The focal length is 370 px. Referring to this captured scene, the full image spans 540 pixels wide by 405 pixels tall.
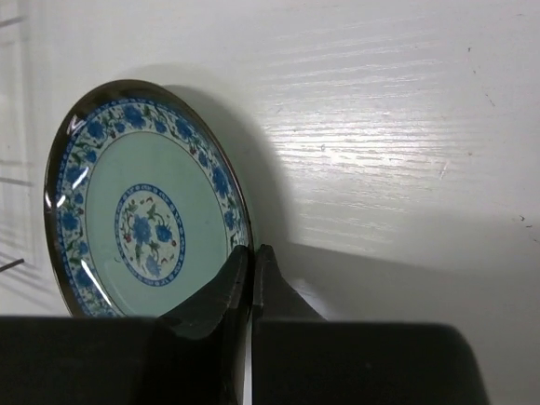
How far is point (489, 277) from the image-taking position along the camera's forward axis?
0.112 m

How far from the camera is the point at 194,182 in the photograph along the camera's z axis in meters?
0.165

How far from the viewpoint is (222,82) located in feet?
0.518

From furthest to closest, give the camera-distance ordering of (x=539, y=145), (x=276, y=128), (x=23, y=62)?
1. (x=23, y=62)
2. (x=276, y=128)
3. (x=539, y=145)

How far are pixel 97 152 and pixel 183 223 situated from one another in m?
0.067

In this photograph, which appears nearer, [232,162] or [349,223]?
[349,223]

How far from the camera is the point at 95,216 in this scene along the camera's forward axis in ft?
0.672

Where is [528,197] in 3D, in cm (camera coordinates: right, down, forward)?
(7.4, -0.1, 10.4)

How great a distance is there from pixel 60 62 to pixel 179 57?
0.100m

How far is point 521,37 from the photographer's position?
102 millimetres

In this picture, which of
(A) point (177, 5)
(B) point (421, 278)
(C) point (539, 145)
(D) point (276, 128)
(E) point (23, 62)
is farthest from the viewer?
(E) point (23, 62)

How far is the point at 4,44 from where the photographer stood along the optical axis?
0.832 feet

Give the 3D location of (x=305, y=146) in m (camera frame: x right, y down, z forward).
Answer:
(0.014, -0.021, 0.140)

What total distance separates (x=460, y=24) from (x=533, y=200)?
0.184 ft

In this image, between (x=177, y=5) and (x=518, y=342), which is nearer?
(x=518, y=342)

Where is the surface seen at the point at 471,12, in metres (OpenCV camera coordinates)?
(0.059, -0.056, 0.108)

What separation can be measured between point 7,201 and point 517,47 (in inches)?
12.69

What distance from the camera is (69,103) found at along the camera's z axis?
0.720 ft

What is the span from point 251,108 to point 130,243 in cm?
10.0

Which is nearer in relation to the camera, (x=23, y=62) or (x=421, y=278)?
(x=421, y=278)

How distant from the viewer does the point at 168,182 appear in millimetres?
174

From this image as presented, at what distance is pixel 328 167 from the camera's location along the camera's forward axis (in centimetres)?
13.6

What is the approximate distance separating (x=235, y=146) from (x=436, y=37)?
3.29 inches
